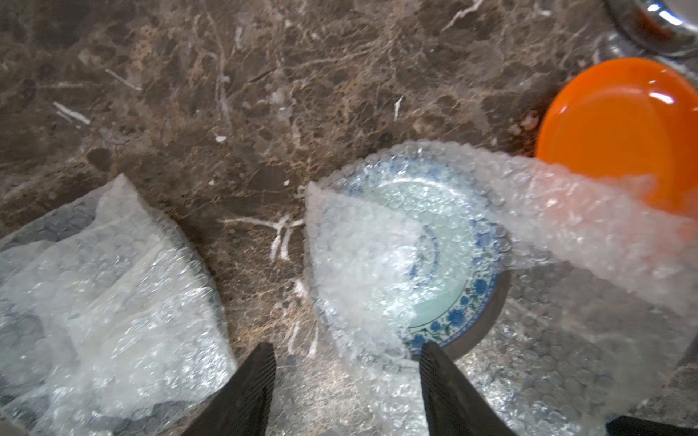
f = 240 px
Suppose a robot must pull the orange plate near (x=619, y=128), not push it, so it ends up further off-centre in the image. Which side of the orange plate near (x=619, y=128) should the gripper hold, right or left? right
In photo terms, if a rope tied to the orange plate near (x=619, y=128) is pulled rightwards, does the orange plate near (x=619, y=128) move toward the centre or away from the centre? away from the centre
